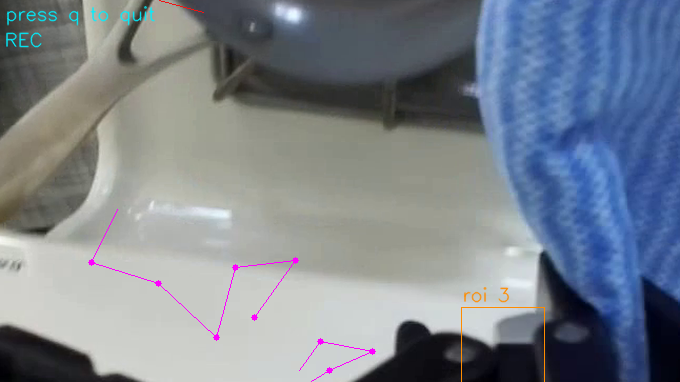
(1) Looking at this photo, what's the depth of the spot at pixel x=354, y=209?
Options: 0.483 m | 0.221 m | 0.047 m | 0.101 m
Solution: 0.483 m
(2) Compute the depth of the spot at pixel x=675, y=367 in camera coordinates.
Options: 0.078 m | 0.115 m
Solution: 0.115 m
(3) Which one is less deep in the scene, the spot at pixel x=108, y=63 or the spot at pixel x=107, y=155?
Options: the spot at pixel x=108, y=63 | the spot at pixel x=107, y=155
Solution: the spot at pixel x=108, y=63
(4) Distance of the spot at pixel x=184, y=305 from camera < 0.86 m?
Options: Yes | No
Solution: Yes
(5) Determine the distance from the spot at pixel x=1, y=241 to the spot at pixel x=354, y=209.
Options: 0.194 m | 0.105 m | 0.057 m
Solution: 0.194 m
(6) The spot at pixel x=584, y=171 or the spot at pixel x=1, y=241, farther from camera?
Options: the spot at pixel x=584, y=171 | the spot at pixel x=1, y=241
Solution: the spot at pixel x=1, y=241
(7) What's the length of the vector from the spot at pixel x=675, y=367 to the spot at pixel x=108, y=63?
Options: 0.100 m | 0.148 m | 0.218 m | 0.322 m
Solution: 0.322 m
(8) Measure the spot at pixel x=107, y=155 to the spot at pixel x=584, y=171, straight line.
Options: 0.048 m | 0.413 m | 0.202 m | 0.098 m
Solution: 0.413 m
